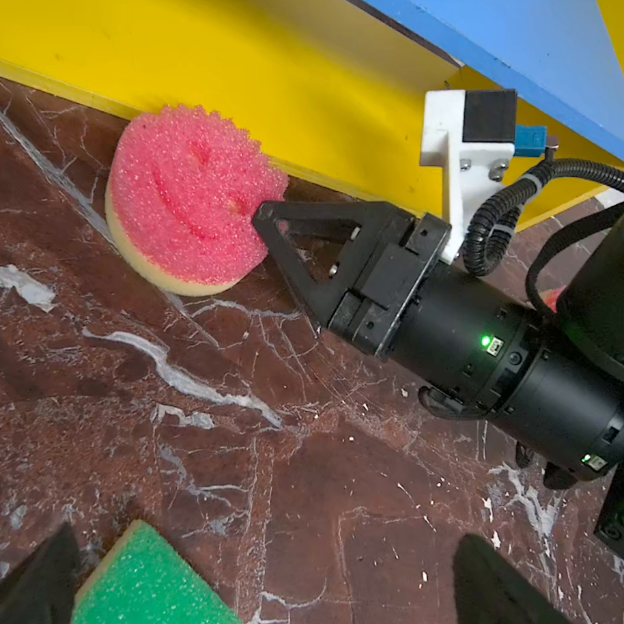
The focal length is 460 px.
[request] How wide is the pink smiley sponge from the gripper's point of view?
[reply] 8.0 cm.
